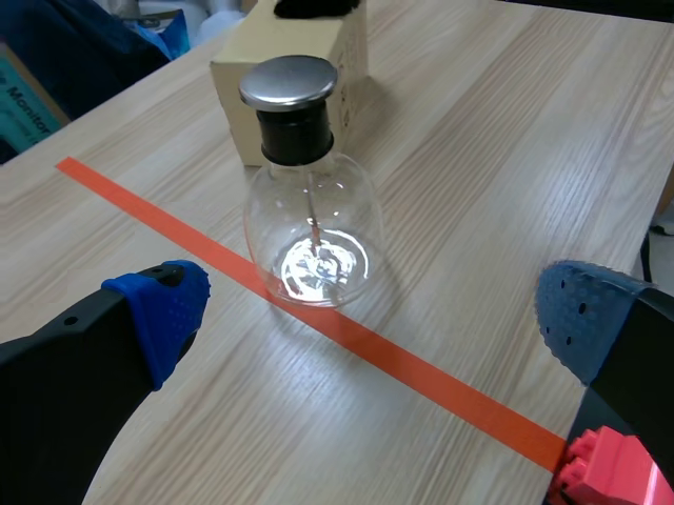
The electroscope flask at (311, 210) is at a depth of 24.2 centimeters.
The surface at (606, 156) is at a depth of 35.3 centimeters.
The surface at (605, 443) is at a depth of 20.3 centimeters.
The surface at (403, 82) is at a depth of 45.4 centimeters.
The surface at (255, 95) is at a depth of 19.3 centimeters.
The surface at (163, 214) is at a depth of 37.1 centimeters.
